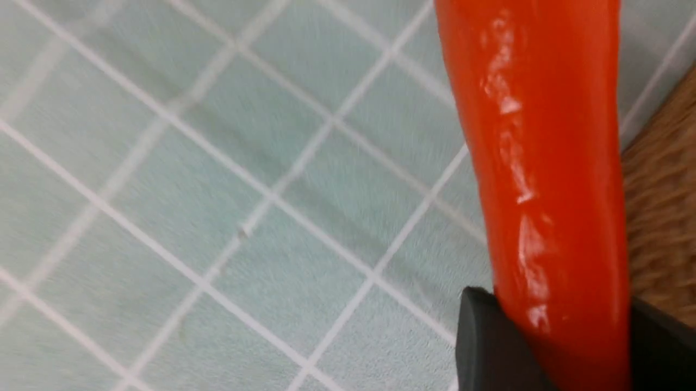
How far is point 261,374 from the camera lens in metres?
0.18

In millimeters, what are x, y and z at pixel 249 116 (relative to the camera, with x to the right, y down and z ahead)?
(-42, -35, 199)

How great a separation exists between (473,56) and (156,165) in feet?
0.46

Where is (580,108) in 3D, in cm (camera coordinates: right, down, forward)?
(4.0, -1.6, 8.7)

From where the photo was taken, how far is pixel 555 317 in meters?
0.09

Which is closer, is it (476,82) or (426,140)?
(476,82)

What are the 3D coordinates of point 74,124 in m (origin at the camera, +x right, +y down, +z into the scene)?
(-0.107, -0.030, 0.190)

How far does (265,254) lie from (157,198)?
0.05 metres

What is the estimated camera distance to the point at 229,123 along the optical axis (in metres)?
0.20

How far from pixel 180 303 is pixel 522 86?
0.479 feet

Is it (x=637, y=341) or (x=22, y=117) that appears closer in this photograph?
(x=637, y=341)

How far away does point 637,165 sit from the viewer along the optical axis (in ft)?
0.62

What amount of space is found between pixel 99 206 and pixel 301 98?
88 millimetres

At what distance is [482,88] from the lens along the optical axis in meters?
0.09

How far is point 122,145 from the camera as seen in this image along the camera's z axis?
0.19 metres

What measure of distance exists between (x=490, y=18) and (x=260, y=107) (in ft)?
0.42

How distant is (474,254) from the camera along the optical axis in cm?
20.0

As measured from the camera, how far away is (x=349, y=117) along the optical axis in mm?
204

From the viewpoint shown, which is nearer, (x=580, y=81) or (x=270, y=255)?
(x=580, y=81)

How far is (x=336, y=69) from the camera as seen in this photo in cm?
20.7

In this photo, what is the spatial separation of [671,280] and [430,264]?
0.08 metres
